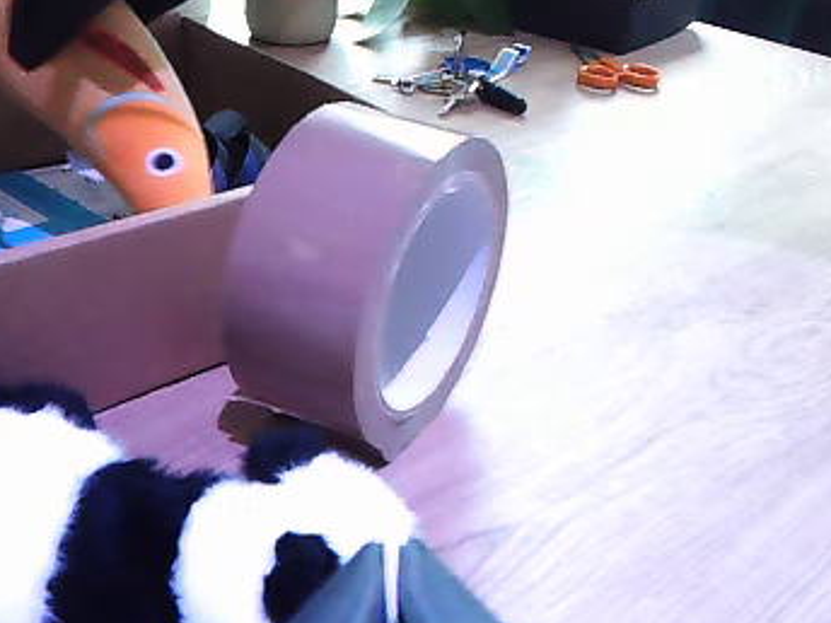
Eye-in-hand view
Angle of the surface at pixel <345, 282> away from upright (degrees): 21°
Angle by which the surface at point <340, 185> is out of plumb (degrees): 49°
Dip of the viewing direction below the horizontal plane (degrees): 30°
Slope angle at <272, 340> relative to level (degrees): 84°
